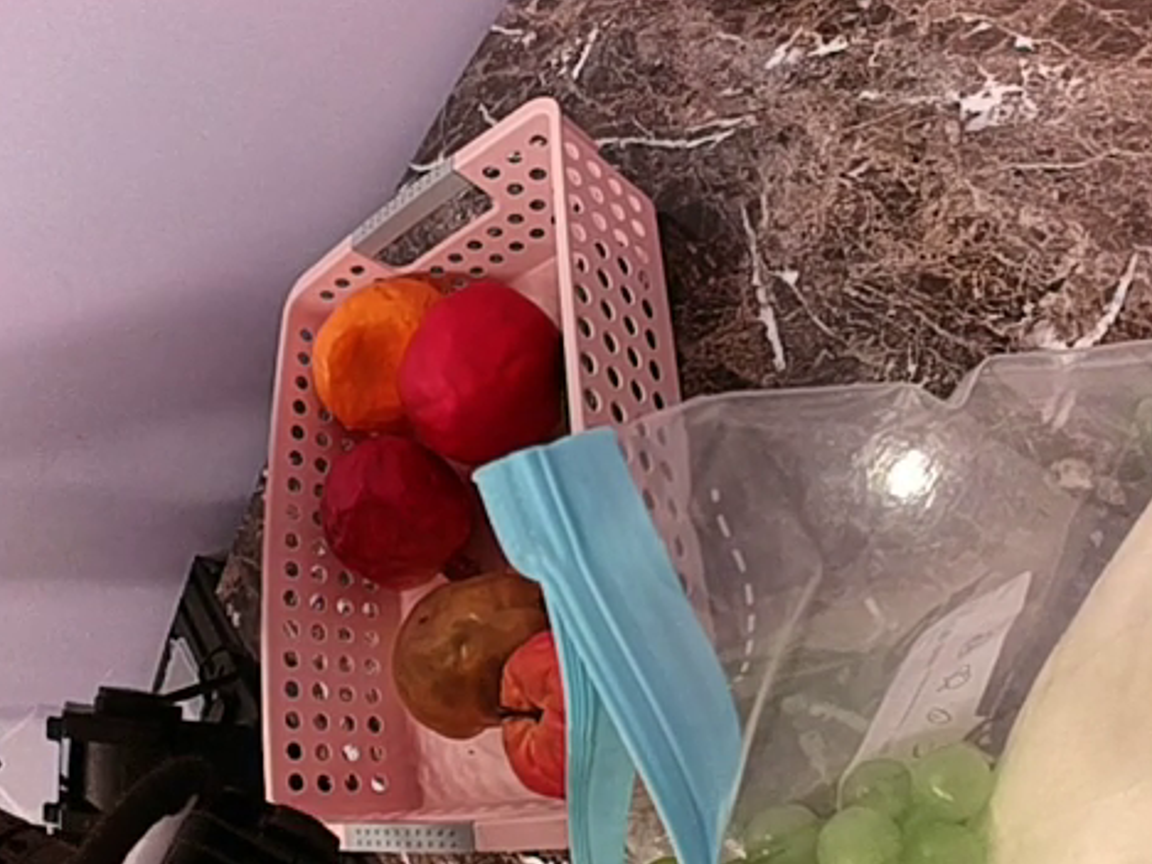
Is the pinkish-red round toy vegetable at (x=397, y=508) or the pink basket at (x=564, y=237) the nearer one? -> Of the pink basket at (x=564, y=237) and the pinkish-red round toy vegetable at (x=397, y=508), the one nearer the lens is the pink basket.
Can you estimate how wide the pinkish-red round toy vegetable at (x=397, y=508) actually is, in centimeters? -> Width-wise, the pinkish-red round toy vegetable at (x=397, y=508) comes in at 6.9 centimeters.
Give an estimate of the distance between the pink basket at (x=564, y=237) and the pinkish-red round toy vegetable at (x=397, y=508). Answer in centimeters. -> The actual distance between the pink basket at (x=564, y=237) and the pinkish-red round toy vegetable at (x=397, y=508) is close to 14.6 centimeters.
